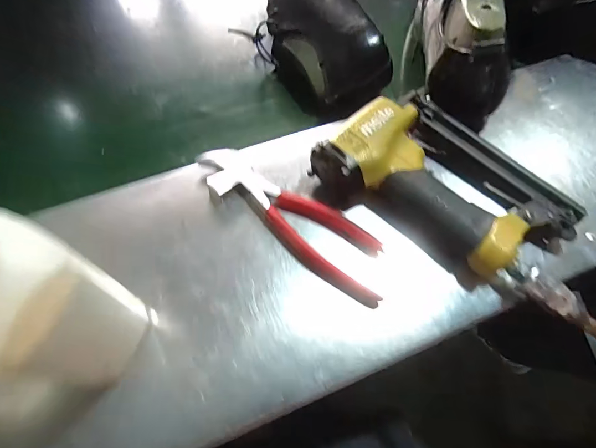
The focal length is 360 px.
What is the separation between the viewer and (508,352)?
86.1 cm

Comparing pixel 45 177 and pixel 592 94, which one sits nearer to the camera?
pixel 592 94

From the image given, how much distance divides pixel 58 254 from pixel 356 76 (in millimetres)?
320

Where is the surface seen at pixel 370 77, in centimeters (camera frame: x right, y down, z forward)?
(7.5, -15.2, 37.6)

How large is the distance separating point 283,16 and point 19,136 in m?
0.85

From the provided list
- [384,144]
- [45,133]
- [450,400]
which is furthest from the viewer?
[45,133]

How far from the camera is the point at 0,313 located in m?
0.14

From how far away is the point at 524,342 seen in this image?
2.763ft

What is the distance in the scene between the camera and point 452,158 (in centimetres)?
33.8

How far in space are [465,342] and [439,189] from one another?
781mm

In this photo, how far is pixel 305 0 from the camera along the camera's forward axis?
39.5 cm

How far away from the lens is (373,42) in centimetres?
37.3

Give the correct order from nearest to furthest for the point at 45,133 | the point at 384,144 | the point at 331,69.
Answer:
1. the point at 384,144
2. the point at 331,69
3. the point at 45,133

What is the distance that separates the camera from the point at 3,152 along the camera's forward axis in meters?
0.84

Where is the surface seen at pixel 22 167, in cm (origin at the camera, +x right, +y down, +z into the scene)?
(-70.4, -14.5, 92.6)

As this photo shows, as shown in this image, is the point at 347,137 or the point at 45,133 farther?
the point at 45,133

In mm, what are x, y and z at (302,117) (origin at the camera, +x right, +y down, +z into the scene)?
(5, -123, 419)

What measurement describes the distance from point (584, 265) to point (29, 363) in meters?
0.38

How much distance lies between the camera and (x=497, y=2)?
32.1cm

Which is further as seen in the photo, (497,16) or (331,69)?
(331,69)

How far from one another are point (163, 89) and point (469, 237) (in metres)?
0.36

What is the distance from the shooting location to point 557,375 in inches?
31.02

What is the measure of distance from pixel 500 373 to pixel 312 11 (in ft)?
2.92
